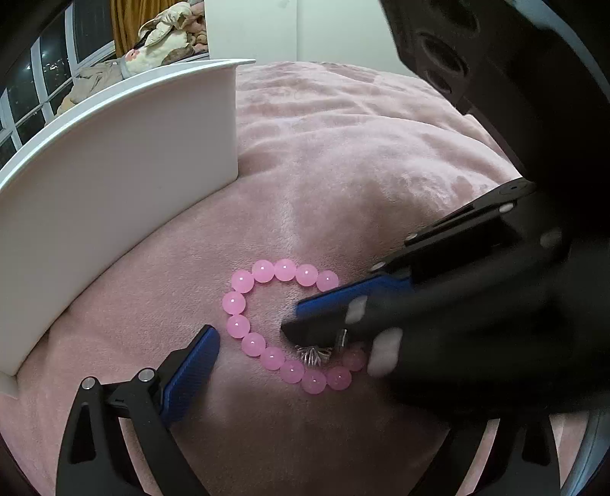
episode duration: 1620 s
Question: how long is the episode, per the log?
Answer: The episode is 1620 s long.

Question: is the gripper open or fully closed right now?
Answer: The gripper is open, with a gap between its jaws.

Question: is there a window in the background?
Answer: Yes, at the upper left.

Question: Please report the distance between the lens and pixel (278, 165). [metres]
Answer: 0.161 meters

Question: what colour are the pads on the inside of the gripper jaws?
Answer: Blue.

